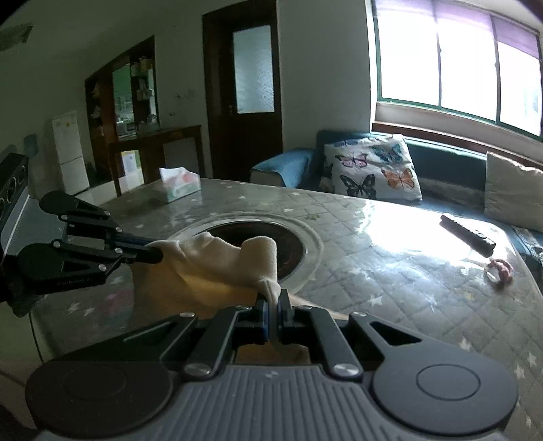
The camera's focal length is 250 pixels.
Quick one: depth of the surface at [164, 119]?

8.7 feet

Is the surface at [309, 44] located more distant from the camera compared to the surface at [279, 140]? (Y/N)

N

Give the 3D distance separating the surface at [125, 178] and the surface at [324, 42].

12.1 feet

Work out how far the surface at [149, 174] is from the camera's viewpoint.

10.2 feet

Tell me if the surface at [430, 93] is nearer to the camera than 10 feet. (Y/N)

Y

